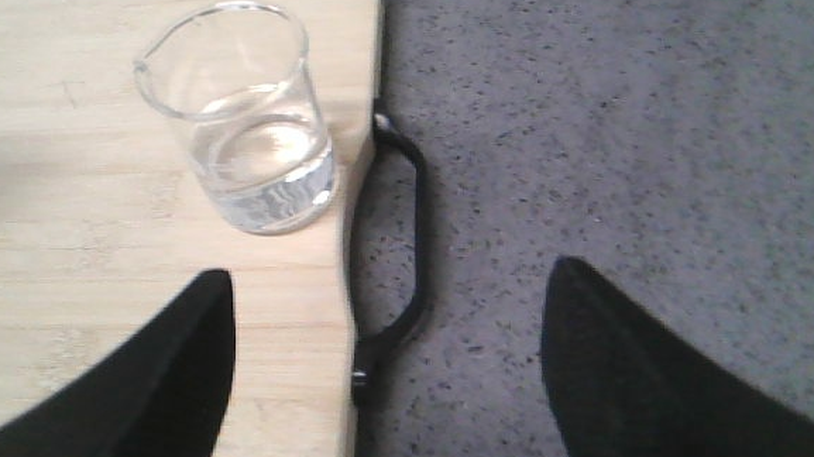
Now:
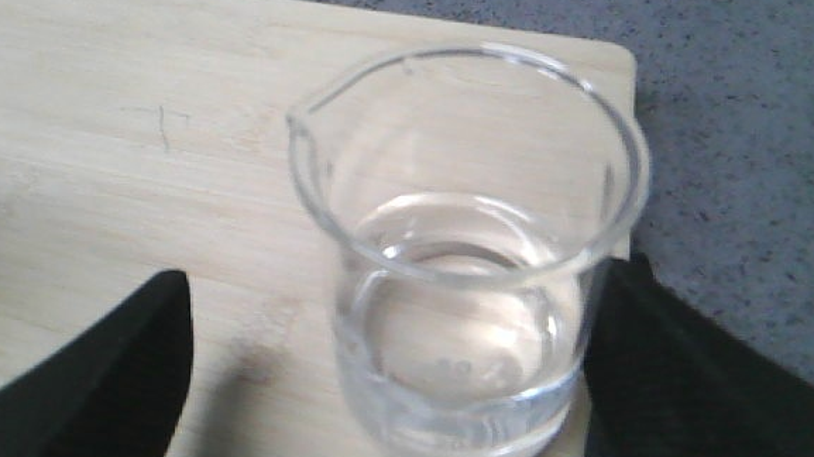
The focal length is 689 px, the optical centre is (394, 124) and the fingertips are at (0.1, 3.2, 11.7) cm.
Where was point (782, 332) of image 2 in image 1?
[472, 124]
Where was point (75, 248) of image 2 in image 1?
[33, 177]
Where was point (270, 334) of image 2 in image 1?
[166, 192]
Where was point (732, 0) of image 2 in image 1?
out of view
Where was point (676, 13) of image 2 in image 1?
out of view
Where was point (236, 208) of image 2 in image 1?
[128, 131]
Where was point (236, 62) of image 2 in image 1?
[108, 39]
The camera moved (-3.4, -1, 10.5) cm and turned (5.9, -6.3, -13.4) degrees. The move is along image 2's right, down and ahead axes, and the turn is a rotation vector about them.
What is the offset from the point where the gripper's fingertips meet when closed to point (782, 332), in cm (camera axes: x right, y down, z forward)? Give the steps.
Match in image 1: (472, 124)
Lens distortion: small
Without the rotation = (472, 124) rotated by (-5.9, 6.3, 13.4) degrees = (540, 223)
Shift in x = 540 - 782 = -242 px
Pixels from centre = 540 - 394 = 146 px
Depth = (focal length × move right - pixels from centre × move ahead) / shift = (689 × (-3.4) - 146 × 10.5) / (-242) = (-2342.6 - 1533) / (-242) = -3875.6 / (-242) = 16.0 cm
Right of the camera = (x - centre x) × depth / focal length = (782 - 394) × 16.0 / 689 = 9.0 cm
Down from the camera = (y - centre y) × depth / focal length = (332 - 124) × 16.0 / 689 = 4.8 cm
Offset = (right, down, depth) - fingertips = (9.0, 4.8, 16.0) - (0.1, 3.2, 11.7) = (8.9, 1.6, 4.3) cm
If I closed now, would that point be between the fingertips? no
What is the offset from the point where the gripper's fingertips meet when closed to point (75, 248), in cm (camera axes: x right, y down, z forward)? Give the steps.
Match in image 1: (33, 177)
Lens distortion: small
Without the rotation = (33, 177) rotated by (-5.9, 6.3, 13.4) degrees = (112, 171)
Shift in y = 171 - 248 = -77 px
Pixels from centre = 171 - 124 = 47 px
Depth = (focal length × move down - pixels from centre × move ahead) / shift = (689 × (-1) - 47 × 10.5) / (-77) = (-689 - 493.5) / (-77) = -1182.5 / (-77) = 15.4 cm
Right of the camera = (x - centre x) × depth / focal length = (75 - 394) × 15.4 / 689 = -7.1 cm
Down from the camera = (y - centre y) × depth / focal length = (248 - 124) × 15.4 / 689 = 2.8 cm
Offset = (right, down, depth) - fingertips = (-7.1, 2.8, 15.4) - (0.1, 3.2, 11.7) = (-7.2, -0.4, 3.7) cm
If I closed now, would that point be between the fingertips? no
